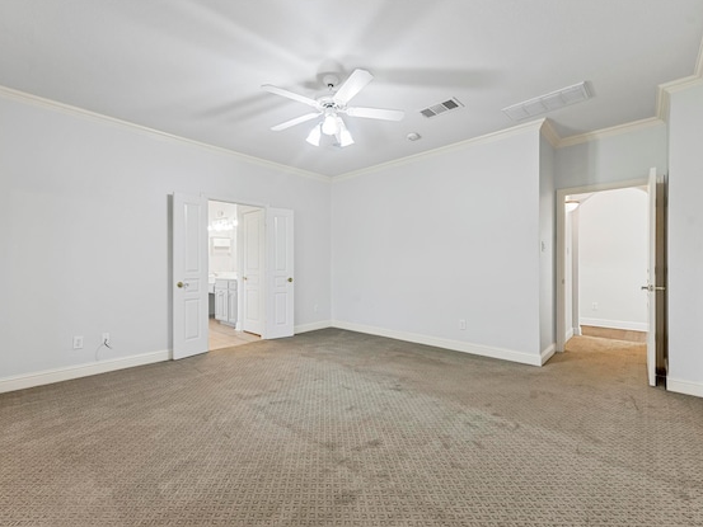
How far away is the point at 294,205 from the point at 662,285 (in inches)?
195

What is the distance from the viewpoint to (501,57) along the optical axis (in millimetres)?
2847

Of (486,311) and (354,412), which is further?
(486,311)

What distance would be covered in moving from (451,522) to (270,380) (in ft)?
7.78

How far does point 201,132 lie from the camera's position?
169 inches

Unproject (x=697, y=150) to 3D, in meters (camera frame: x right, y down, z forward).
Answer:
(3.08, -1.01, 3.26)

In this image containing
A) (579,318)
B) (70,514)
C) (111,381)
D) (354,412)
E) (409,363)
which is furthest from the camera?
(579,318)

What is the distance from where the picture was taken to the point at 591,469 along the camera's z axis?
2136mm

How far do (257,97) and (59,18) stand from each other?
1.53 meters

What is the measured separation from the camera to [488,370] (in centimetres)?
403

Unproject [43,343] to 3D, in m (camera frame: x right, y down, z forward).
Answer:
(-3.09, 0.81, 3.39)

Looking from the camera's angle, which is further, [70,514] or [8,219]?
[8,219]

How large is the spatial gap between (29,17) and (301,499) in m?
3.47

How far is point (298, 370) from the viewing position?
3.99 m

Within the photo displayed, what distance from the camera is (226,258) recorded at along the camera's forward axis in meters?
8.80

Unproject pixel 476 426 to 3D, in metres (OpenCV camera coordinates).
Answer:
(0.93, 1.22, 2.66)

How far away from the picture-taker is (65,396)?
10.1 ft

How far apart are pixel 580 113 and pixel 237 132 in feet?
12.9

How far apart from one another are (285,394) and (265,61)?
2.90 meters

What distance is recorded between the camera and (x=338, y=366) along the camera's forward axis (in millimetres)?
4149

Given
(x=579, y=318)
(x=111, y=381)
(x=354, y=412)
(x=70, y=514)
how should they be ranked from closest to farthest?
1. (x=70, y=514)
2. (x=354, y=412)
3. (x=111, y=381)
4. (x=579, y=318)

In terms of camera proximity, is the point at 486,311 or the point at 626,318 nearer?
the point at 486,311

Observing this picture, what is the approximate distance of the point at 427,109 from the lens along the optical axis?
3740 millimetres
